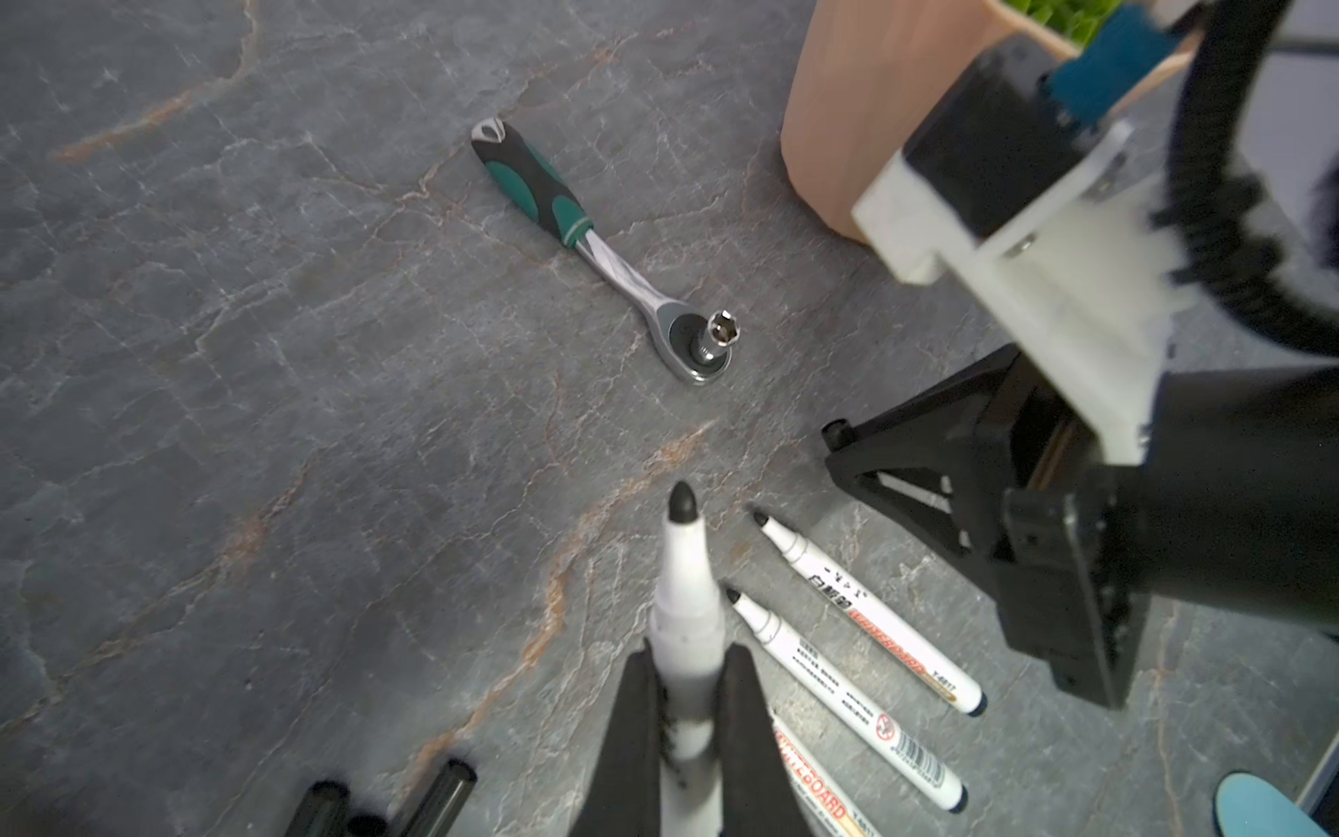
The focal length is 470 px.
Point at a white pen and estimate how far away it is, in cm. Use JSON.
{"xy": [848, 594], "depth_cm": 20.2}
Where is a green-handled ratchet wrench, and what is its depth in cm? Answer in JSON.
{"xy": [694, 338], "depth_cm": 20.6}
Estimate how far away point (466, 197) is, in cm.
22.2
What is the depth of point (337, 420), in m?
0.19
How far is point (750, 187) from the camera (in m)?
0.26
